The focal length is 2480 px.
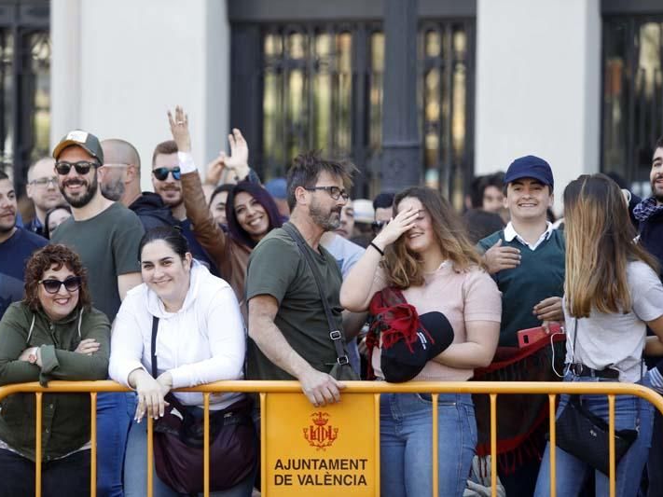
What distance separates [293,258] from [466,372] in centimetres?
91

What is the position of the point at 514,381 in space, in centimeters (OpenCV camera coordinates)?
(80, 58, 1089)

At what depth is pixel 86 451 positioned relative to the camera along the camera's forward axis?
11.3m

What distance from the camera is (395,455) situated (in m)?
10.6

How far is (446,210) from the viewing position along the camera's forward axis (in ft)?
36.7

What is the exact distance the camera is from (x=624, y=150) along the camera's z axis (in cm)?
2301

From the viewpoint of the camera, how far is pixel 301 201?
1127 cm

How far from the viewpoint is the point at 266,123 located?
2447 cm

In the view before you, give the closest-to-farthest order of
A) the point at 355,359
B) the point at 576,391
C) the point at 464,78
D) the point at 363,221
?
the point at 576,391
the point at 355,359
the point at 363,221
the point at 464,78

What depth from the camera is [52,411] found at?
11.0 metres

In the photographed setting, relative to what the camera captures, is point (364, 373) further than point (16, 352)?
Yes

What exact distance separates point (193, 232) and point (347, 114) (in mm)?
10481

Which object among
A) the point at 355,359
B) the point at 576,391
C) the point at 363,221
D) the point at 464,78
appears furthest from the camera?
the point at 464,78

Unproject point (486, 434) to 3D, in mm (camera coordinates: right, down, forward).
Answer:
(714, 856, 11456)

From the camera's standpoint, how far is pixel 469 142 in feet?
77.2

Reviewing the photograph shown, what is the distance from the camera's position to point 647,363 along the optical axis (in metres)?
12.1

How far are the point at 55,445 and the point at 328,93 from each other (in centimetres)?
1322

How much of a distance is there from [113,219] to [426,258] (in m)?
2.08

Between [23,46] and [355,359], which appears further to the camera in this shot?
[23,46]

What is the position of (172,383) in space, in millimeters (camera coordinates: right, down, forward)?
(-668, 570, 10466)

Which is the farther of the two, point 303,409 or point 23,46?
point 23,46

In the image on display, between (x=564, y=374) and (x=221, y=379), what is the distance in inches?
61.7

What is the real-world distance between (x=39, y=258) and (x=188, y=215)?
1933 millimetres
